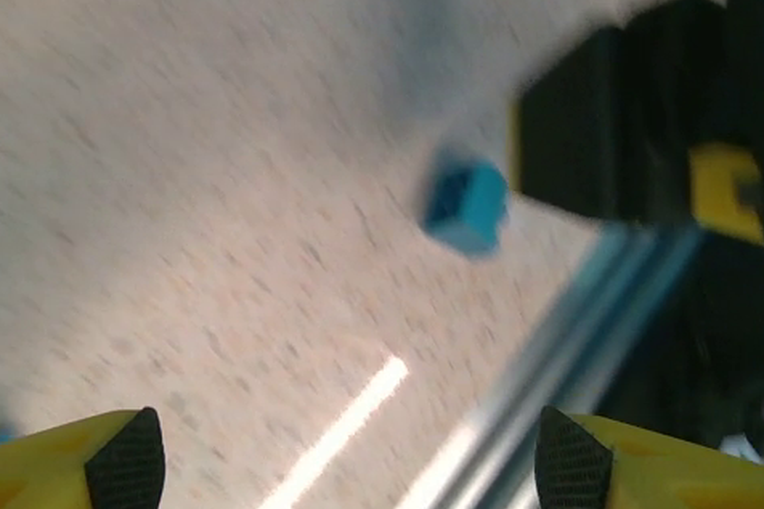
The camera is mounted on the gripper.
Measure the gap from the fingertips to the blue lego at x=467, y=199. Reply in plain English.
The Euclidean distance from the gripper fingertips to the blue lego at x=467, y=199 is 183 millimetres.
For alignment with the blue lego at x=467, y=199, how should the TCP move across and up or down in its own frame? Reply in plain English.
To center the blue lego at x=467, y=199 on the tool axis, the gripper moves 49 millimetres right and 41 millimetres down.
